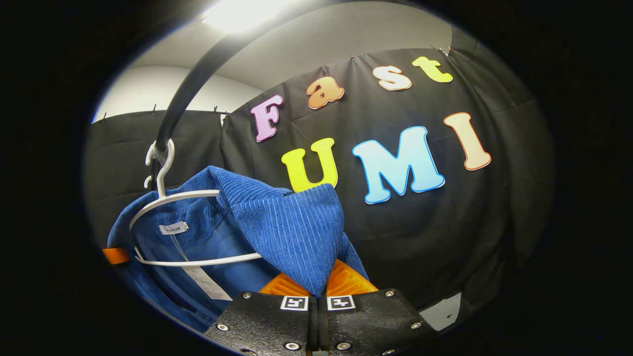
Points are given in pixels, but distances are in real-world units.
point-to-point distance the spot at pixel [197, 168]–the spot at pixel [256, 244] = 1.16 m.
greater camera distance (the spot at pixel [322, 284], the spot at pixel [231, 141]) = The spot at pixel [231, 141].
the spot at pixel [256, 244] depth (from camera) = 0.10 m.
